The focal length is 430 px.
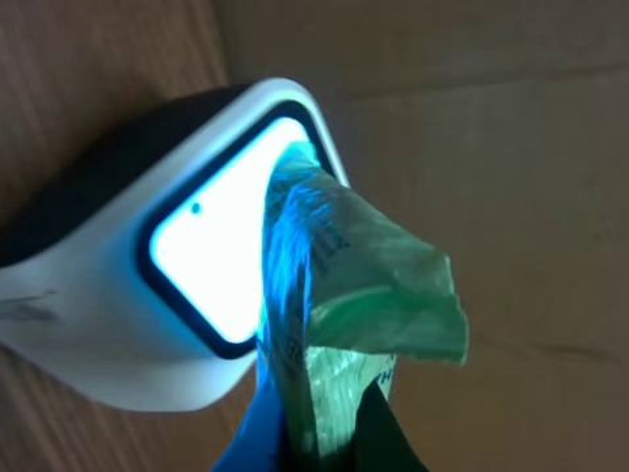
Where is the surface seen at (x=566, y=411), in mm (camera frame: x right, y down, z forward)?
(147, 102, 240)

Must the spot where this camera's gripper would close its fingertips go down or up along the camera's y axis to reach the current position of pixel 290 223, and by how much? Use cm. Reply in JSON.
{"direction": "up", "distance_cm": 3.7}

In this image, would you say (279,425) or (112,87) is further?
(112,87)

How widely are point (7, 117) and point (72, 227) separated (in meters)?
0.07

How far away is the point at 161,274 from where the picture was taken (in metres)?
0.14

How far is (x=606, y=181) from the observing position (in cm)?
18.9

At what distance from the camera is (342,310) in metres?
0.07

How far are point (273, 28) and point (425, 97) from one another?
0.328ft

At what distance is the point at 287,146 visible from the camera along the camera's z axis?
6.25 inches

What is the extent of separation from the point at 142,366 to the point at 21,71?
0.12 meters

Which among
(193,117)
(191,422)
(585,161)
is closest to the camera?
(193,117)

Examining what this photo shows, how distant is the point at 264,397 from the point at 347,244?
0.104 feet

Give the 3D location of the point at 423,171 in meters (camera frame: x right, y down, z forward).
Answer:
(0.061, -0.036, 0.231)

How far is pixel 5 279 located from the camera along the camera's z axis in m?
0.12

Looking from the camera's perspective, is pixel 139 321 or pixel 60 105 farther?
pixel 60 105

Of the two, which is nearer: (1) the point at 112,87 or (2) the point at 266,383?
(2) the point at 266,383

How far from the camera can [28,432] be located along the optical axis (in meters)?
0.17

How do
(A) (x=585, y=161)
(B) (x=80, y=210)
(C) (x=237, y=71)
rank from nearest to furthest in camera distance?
(B) (x=80, y=210), (A) (x=585, y=161), (C) (x=237, y=71)

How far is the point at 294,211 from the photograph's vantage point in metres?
0.10

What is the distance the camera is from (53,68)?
17.0cm

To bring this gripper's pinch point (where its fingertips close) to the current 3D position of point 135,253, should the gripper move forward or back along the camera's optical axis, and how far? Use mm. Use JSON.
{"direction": "forward", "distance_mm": 35}

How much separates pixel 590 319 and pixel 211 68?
0.25m

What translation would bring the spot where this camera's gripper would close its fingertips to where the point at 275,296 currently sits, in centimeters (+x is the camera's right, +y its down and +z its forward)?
(-1.2, -2.2, -1.0)

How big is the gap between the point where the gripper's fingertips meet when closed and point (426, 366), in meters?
0.20

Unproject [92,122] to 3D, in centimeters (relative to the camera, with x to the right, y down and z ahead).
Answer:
(-9.4, -4.8, 18.4)

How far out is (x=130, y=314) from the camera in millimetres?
136

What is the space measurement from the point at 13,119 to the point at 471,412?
0.948 feet
